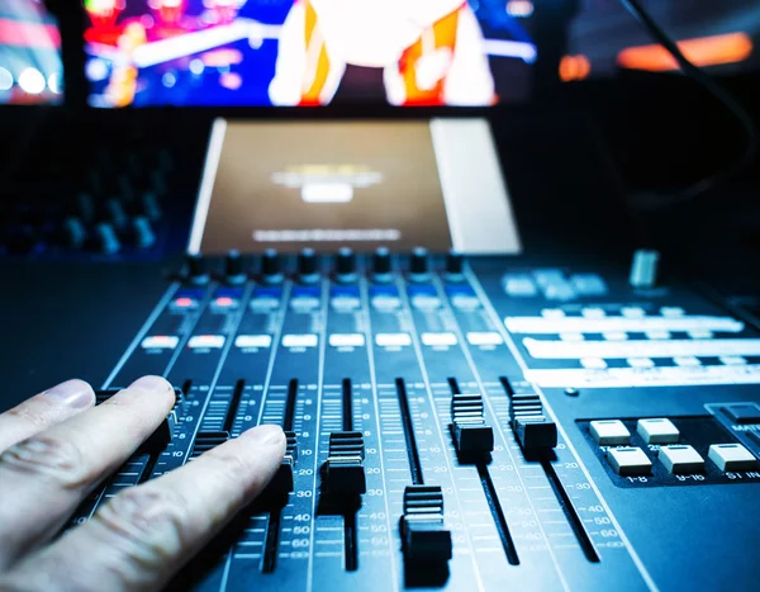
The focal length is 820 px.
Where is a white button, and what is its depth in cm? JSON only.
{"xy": [680, 459], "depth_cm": 25.2}
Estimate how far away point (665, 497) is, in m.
0.243
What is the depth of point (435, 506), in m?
0.228
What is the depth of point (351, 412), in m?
0.282
